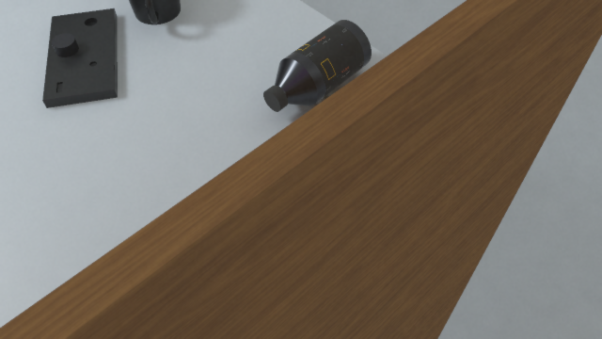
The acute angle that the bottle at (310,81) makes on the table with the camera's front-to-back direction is 45°.
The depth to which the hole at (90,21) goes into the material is 0.7 centimeters.
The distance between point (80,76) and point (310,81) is 31.3 centimeters.
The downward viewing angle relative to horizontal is 53°.
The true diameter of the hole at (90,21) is 1.9 centimeters.
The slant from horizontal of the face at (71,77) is 0°.
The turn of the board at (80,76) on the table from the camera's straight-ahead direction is 11°.
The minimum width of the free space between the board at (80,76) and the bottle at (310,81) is 20.0 centimeters.
